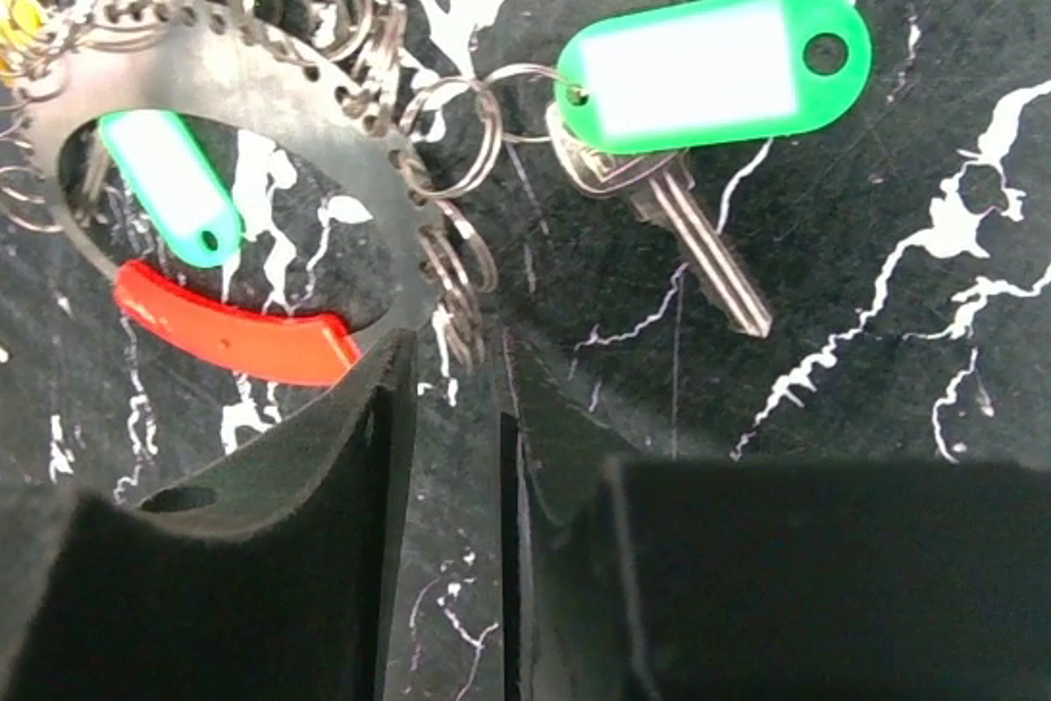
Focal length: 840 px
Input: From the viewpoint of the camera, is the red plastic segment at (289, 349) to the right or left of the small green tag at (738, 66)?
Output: left
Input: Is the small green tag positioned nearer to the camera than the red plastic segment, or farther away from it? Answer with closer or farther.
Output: closer
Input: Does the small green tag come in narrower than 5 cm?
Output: yes
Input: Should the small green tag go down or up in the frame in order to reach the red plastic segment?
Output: down
